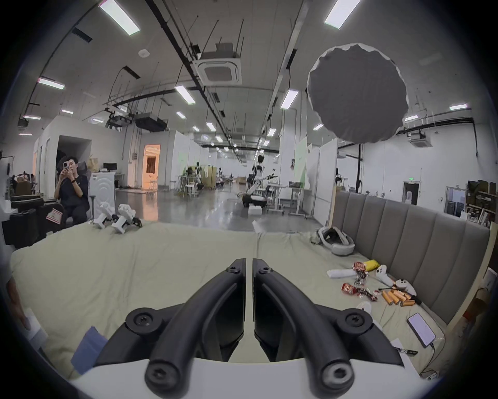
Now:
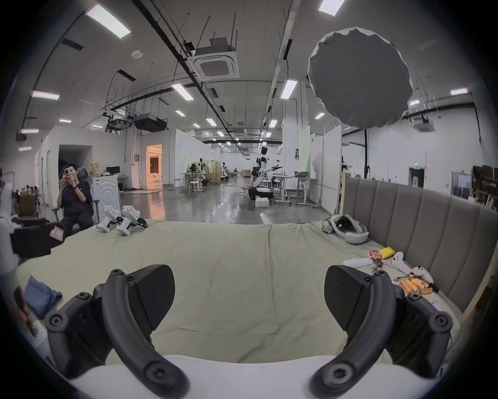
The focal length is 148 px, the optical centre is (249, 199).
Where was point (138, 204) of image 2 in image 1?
[132, 203]
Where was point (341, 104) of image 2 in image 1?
[337, 120]
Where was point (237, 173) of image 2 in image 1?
[232, 180]
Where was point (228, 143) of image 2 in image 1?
[226, 148]
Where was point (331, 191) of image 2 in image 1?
[323, 203]
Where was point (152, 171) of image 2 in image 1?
[148, 170]
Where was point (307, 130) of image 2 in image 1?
[304, 141]
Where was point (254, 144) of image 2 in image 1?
[251, 151]
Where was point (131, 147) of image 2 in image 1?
[130, 145]
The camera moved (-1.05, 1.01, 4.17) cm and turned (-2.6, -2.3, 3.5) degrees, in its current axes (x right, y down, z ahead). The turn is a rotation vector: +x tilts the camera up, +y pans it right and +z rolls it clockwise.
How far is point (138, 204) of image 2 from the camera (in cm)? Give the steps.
In image 1: (132, 203)
Lens distortion: too large to triangulate
Depth ≈ 368.4 cm
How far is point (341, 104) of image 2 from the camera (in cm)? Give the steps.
In image 1: (337, 120)
Lens distortion: too large to triangulate
Depth ≈ 83.6 cm
